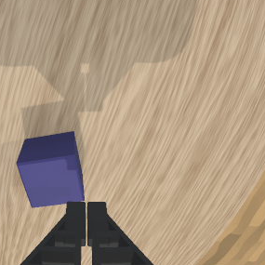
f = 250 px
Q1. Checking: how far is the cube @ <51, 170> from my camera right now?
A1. 0.150 m

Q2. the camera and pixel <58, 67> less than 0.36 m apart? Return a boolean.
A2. true

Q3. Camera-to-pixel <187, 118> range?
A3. 0.202 m

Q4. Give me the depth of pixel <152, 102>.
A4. 0.189 m

